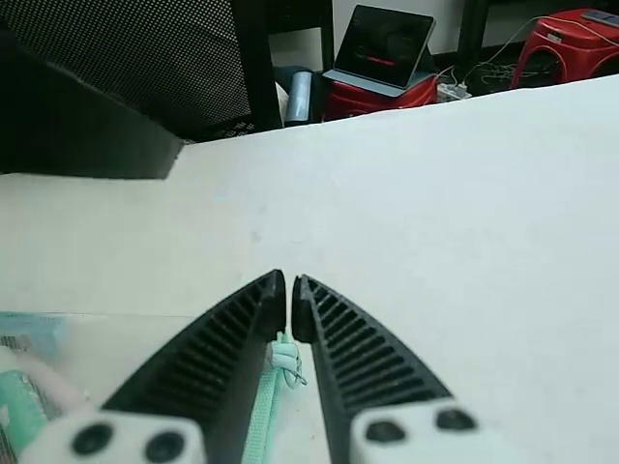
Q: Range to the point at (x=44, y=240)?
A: The z-distance from the camera to the point at (x=44, y=240) is 0.361 meters.
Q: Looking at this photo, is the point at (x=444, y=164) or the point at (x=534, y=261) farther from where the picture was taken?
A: Of the point at (x=444, y=164) and the point at (x=534, y=261), the more distant from the viewpoint is the point at (x=444, y=164).
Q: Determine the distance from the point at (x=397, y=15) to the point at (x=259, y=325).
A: Between the point at (x=397, y=15) and the point at (x=259, y=325), the distance is 1.058 meters.
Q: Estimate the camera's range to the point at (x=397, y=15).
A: The depth of the point at (x=397, y=15) is 1.017 meters.
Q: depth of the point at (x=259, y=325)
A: As far as I can tell, the point at (x=259, y=325) is 0.117 meters from the camera.
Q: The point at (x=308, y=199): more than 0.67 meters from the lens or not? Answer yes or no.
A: no
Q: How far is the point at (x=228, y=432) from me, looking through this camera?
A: From the lens, the point at (x=228, y=432) is about 0.090 meters away.
